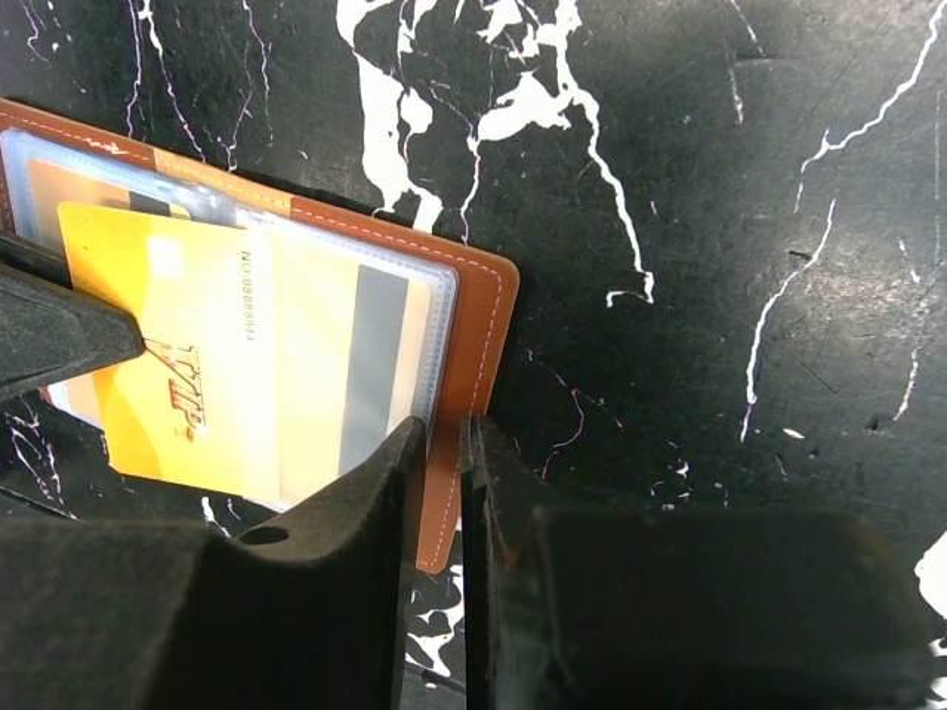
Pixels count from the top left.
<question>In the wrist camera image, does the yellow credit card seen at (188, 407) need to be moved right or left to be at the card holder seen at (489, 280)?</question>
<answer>Right</answer>
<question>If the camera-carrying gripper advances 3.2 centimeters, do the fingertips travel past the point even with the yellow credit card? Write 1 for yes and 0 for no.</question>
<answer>1</answer>
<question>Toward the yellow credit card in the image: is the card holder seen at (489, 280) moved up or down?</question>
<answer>Down</answer>
